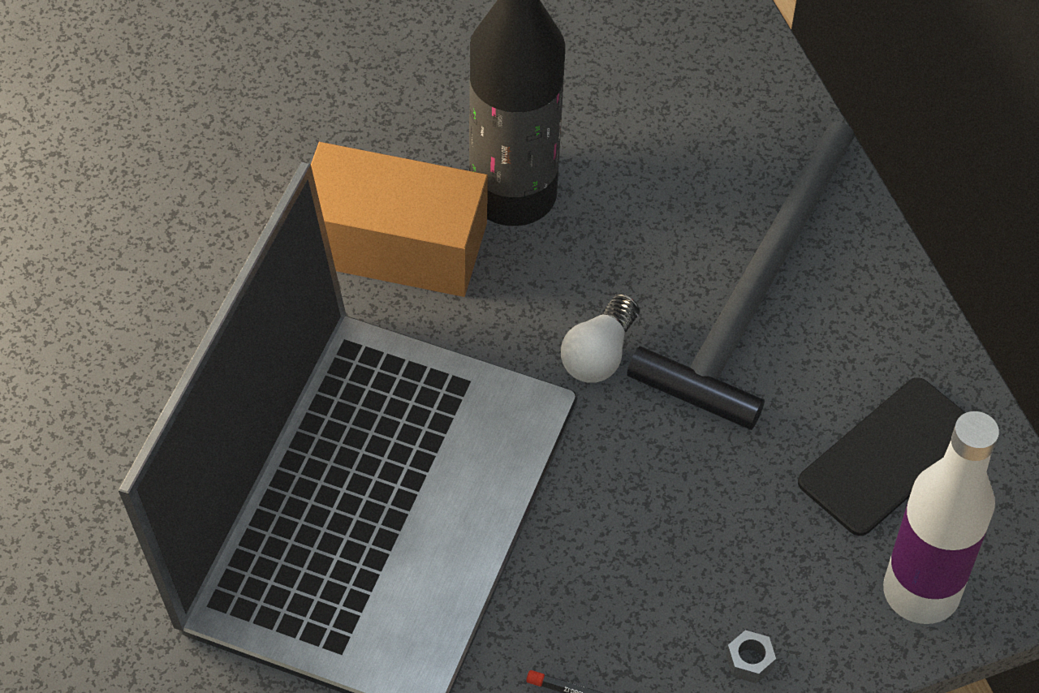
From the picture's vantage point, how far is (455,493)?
6.019 ft

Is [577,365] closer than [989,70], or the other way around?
[577,365]

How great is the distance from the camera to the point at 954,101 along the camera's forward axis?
2369mm

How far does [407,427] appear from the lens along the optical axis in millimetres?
1867

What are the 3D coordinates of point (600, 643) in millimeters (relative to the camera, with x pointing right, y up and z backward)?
(61, -225, -1778)

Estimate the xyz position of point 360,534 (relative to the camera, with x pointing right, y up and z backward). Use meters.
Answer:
(-0.122, -0.145, -1.811)

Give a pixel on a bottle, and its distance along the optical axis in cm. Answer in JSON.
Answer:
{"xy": [944, 526], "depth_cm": 167.7}

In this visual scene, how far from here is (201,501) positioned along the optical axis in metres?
1.736

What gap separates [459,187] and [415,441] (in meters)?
0.222

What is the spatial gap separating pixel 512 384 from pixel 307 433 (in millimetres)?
170

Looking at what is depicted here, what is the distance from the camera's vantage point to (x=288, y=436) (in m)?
1.861

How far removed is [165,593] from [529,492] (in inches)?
11.77

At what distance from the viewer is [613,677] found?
1762mm

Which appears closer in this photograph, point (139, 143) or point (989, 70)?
point (139, 143)

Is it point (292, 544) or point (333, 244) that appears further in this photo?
point (333, 244)

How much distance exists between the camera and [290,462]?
1.846 meters

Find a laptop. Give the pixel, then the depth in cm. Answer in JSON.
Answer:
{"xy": [336, 478], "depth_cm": 183.9}

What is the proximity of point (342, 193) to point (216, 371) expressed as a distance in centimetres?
27.6

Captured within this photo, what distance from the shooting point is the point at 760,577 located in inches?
71.36
